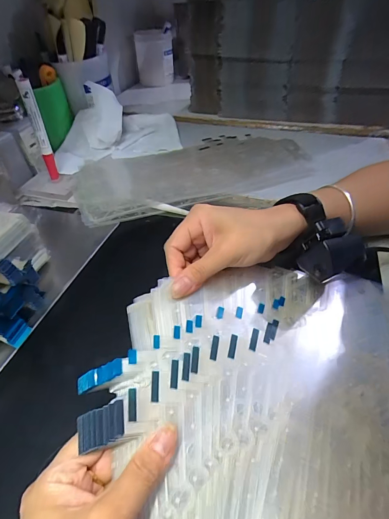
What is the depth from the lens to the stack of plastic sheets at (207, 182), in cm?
50.0
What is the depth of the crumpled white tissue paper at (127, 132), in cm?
55.9
